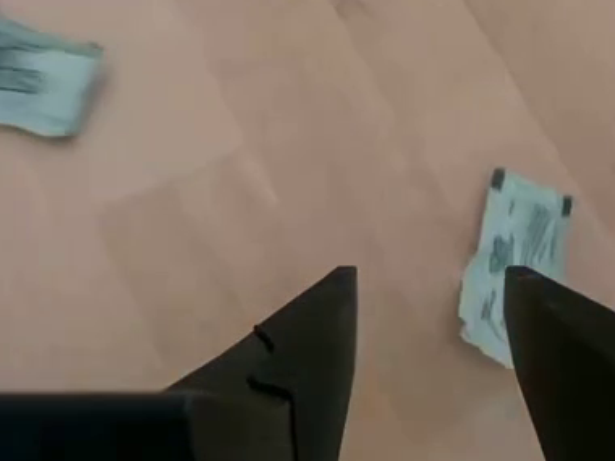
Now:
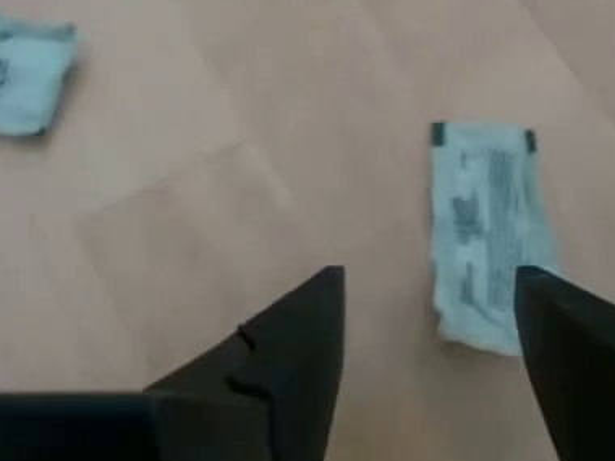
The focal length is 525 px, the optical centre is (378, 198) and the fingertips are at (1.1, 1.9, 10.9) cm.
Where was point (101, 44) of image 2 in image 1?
[122, 59]
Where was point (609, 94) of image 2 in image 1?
[559, 129]
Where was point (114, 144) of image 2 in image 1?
[132, 148]
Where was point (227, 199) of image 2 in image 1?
[228, 202]
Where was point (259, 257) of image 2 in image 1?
[255, 255]
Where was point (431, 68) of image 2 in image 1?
[409, 99]
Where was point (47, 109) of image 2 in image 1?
[76, 116]
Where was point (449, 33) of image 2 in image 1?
[426, 67]
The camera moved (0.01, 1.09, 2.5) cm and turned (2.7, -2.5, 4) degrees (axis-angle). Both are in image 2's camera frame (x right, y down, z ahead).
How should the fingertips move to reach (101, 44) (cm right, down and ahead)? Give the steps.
In image 1: (122, 59)
Lens distortion: small
With the camera's turn undone = (122, 59) rotated by (-2.7, 2.5, -4) degrees = (144, 104)
Disparity in y = 104 - 44 = 60 px
Pixels from centre = 104 - 198 = -94 px
Depth = (focal length × move down - pixels from centre × move ahead) / disparity = (525 × 1.09 - (-94) × 2.5) / 60 = (572.25 - (-235)) / 60 = 807.25 / 60 = 13.5 cm
Right of the camera = (x - centre x) × depth / focal length = (101 - 378) × 13.5 / 525 = -7.1 cm
Down from the camera = (y - centre y) × depth / focal length = (44 - 198) × 13.5 / 525 = -4.0 cm
From the fingertips = (right, down, depth) - fingertips = (-7.1, -4.0, 13.5) - (1.1, 1.9, 10.9) = (-8.2, -5.9, 2.6) cm
Between the fingers? no
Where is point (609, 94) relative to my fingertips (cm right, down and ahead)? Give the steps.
In image 1: (559, 129)
Lens distortion: small
With the camera's turn undone = (559, 129) rotated by (-2.7, 2.5, -4) degrees = (579, 140)
Disparity in y = 140 - 94 = 46 px
Pixels from centre = 140 - 198 = -58 px
Depth = (focal length × move down - pixels from centre × move ahead) / disparity = (525 × 1.09 - (-58) × 2.5) / 46 = (572.25 - (-145)) / 46 = 717.25 / 46 = 15.6 cm
Right of the camera = (x - centre x) × depth / focal length = (609 - 378) × 15.6 / 525 = 6.9 cm
Down from the camera = (y - centre y) × depth / focal length = (94 - 198) × 15.6 / 525 = -3.1 cm
From the fingertips = (right, down, depth) - fingertips = (6.9, -3.1, 15.6) - (1.1, 1.9, 10.9) = (5.8, -5.0, 4.7) cm
Between the fingers? no
